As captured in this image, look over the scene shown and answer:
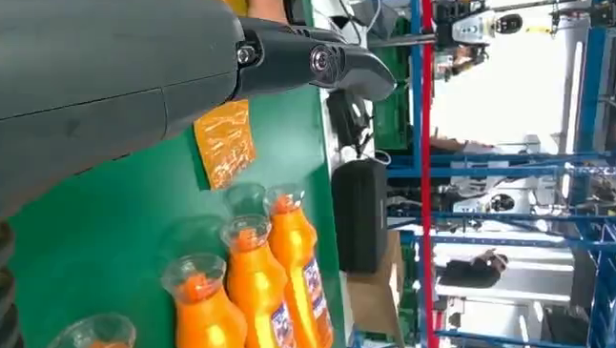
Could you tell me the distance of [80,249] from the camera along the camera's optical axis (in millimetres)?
325

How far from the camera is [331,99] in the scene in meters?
0.97

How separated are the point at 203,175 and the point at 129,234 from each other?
5.32 inches

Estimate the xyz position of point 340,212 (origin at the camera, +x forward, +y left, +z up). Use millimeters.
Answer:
(1007, -79, -94)

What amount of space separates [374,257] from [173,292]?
68.7cm

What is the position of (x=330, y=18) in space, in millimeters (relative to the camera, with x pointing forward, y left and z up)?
(883, -46, 330)

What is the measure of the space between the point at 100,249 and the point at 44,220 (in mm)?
61

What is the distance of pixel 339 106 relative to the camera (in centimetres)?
98.3

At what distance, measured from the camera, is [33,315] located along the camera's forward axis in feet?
0.94

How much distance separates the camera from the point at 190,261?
43.8 cm

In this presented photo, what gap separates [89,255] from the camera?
13.11 inches

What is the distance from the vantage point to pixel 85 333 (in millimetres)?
313

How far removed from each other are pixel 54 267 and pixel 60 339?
0.186ft

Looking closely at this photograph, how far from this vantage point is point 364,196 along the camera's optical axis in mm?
993

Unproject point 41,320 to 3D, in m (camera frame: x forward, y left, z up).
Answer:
(0.291, 0.199, -0.110)

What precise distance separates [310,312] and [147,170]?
387mm

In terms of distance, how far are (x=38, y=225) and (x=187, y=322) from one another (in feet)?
0.58

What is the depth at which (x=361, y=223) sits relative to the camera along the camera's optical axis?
1.00m
